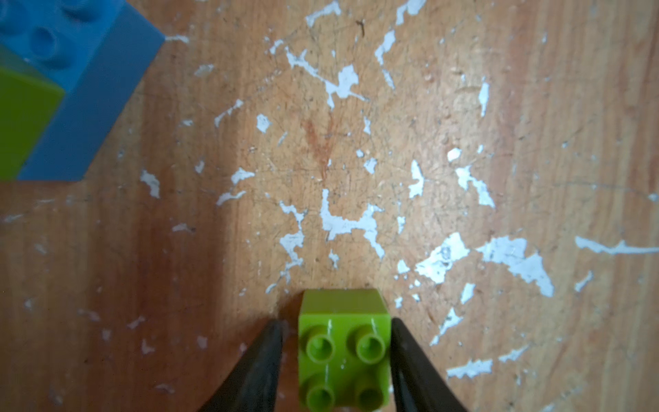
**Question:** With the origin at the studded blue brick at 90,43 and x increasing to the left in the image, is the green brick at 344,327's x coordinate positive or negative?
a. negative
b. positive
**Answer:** a

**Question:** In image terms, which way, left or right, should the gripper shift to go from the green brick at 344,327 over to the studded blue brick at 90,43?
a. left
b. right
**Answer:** a

